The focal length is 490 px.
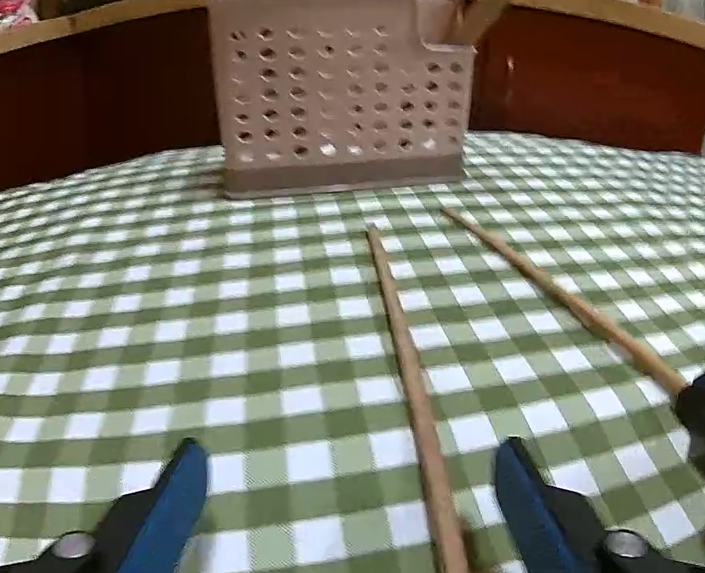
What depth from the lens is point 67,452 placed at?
155 millimetres

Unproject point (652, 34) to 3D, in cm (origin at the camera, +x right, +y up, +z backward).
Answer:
(43.7, 38.0, -55.5)

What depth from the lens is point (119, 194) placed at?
377mm

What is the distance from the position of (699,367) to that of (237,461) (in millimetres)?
209

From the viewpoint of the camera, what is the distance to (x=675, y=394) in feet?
0.576

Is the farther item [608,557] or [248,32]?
[248,32]

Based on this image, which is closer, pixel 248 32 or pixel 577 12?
pixel 248 32

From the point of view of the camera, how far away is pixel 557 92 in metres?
0.649

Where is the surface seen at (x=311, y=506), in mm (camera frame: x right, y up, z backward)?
(-13, -69, -143)

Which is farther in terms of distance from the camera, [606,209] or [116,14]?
[116,14]

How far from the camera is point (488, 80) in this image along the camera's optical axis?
66.7 cm

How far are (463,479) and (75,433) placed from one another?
146 mm

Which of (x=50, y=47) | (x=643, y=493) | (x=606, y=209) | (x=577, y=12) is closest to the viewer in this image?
(x=643, y=493)

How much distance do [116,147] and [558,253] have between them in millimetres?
861

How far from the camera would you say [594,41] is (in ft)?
1.938

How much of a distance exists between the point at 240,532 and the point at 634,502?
0.132 m

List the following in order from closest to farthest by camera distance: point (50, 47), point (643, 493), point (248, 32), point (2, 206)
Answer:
point (643, 493), point (248, 32), point (2, 206), point (50, 47)

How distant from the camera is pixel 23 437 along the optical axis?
15.9 cm

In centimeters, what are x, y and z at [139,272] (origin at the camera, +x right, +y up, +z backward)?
(-12.4, 1.0, -26.6)

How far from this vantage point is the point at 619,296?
0.243 m

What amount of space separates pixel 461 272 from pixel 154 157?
35.4 centimetres

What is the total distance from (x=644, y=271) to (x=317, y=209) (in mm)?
218

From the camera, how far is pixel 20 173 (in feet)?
2.240
